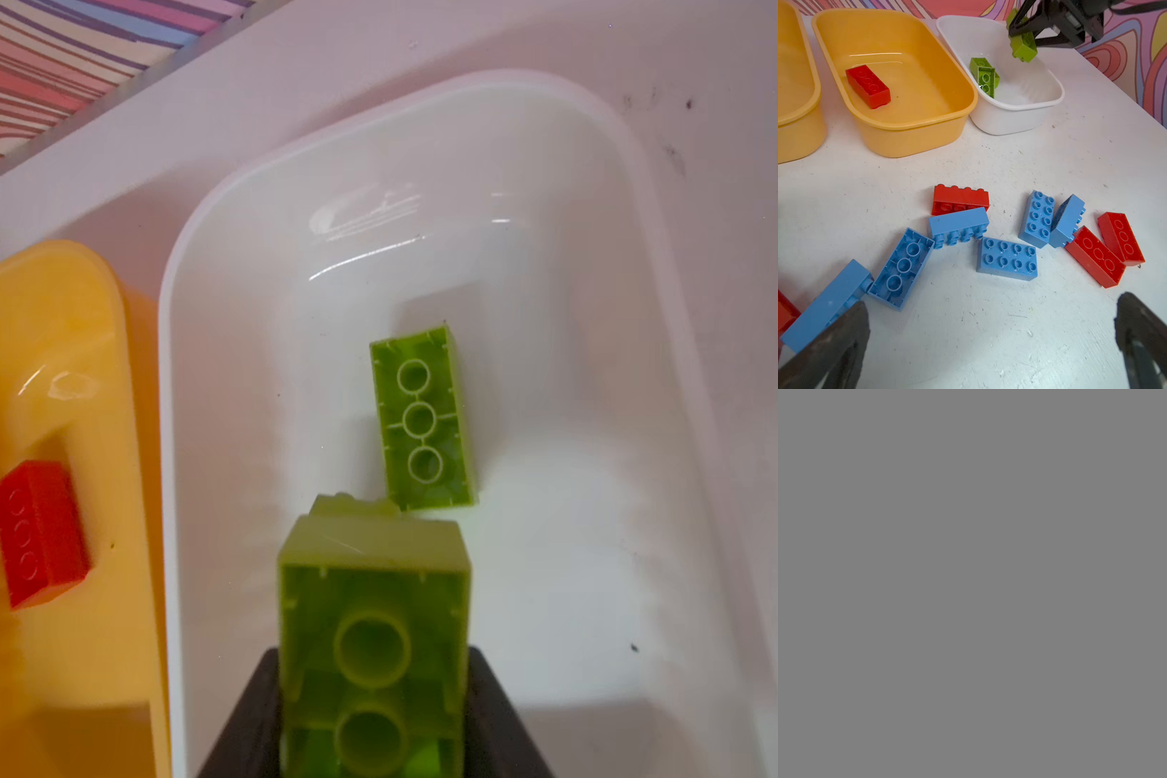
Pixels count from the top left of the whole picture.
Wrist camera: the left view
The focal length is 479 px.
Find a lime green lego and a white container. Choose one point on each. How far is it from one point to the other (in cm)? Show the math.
Lime green lego: pixel (375, 627), depth ≈ 7.8 cm
White container: pixel (179, 332), depth ≈ 17.9 cm
Offset in the image plane ≈ 9.2 cm
Depth offset = 17.9 − 7.8 = 10.1 cm
Distance = √(offset in the image plane² + depth offset²) = √(9.2² + 10.1²) = 13.7 cm
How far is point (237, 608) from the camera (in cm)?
17.9
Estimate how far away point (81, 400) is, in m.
0.27
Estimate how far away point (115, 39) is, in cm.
30.5
